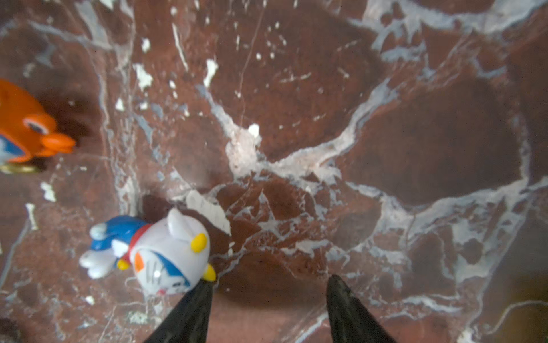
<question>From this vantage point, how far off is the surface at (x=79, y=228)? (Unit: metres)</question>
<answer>0.093 m</answer>
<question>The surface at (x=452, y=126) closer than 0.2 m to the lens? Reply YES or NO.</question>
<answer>YES</answer>
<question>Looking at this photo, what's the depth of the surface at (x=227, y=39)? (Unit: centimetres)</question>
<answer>8.0 cm</answer>
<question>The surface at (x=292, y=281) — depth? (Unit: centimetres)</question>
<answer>10.2 cm</answer>
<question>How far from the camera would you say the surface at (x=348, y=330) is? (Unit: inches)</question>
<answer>2.8 in</answer>
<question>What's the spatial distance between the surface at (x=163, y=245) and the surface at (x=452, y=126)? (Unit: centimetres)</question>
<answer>13.4 cm</answer>
